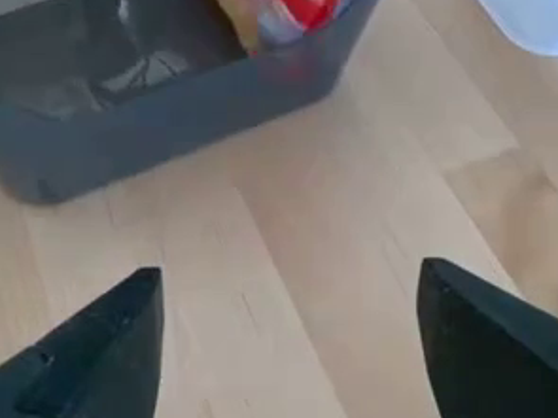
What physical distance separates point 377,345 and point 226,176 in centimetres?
9.9

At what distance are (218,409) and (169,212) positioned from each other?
8.7cm

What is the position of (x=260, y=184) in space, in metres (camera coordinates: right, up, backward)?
(-0.009, 0.011, -0.281)

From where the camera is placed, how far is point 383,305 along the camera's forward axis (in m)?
0.26

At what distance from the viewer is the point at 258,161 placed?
0.943 ft

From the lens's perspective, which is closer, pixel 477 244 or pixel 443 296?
pixel 443 296

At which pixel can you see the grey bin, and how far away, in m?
[123,63], 0.309 m

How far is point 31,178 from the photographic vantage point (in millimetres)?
245

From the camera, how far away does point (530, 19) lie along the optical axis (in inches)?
13.09

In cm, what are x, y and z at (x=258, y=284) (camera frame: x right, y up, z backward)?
(-0.9, -3.1, -25.5)

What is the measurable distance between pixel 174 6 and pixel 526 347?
0.30m

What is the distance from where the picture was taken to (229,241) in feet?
0.87

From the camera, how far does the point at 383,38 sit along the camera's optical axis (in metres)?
0.34

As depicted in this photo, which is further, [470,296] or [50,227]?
[50,227]

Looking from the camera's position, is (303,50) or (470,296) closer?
(470,296)

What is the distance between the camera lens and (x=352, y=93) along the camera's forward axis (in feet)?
1.03

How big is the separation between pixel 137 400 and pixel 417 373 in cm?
17.7

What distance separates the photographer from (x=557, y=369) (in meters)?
0.07
